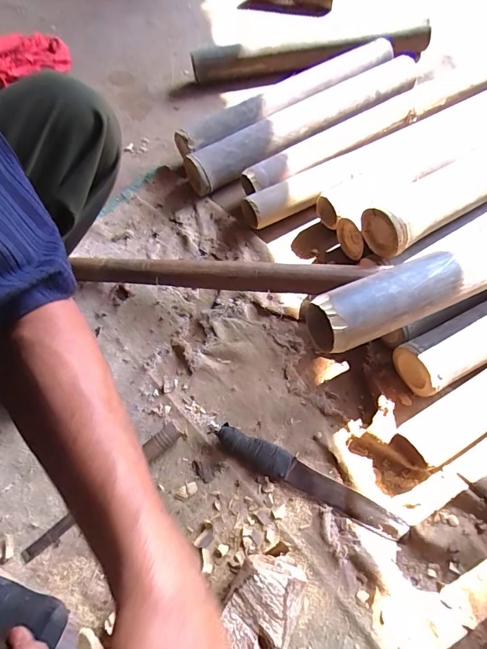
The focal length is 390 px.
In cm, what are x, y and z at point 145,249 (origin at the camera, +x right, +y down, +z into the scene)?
(-17.6, -13.5, 70.0)

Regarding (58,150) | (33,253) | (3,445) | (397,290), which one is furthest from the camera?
(3,445)

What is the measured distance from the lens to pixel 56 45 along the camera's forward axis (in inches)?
39.79

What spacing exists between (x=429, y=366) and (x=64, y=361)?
43.0 centimetres

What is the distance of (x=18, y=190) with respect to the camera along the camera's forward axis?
0.901ft

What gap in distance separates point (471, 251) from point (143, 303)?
55.5 cm

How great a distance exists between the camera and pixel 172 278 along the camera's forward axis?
0.616 meters

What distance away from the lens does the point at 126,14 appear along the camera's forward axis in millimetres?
1120

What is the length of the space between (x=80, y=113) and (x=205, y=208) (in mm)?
382

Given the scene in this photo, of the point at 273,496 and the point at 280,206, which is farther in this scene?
the point at 280,206

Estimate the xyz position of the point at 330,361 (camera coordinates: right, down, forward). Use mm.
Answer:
(131, 56, 584)

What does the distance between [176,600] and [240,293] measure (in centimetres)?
49.0

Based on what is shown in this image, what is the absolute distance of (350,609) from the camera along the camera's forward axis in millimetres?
438

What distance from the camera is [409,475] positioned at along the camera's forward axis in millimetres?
499

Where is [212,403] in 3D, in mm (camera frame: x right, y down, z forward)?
(-45, 114, 567)

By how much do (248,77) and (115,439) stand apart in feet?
2.921

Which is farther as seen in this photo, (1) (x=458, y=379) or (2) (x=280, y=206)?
(2) (x=280, y=206)

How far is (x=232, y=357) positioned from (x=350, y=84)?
2.081ft

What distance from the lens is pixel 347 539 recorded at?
1.533 ft

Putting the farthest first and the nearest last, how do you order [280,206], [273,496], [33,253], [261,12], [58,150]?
[261,12] > [280,206] > [273,496] > [58,150] > [33,253]

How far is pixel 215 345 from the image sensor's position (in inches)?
23.83

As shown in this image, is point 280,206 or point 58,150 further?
point 280,206

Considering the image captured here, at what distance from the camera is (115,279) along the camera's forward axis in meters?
0.649
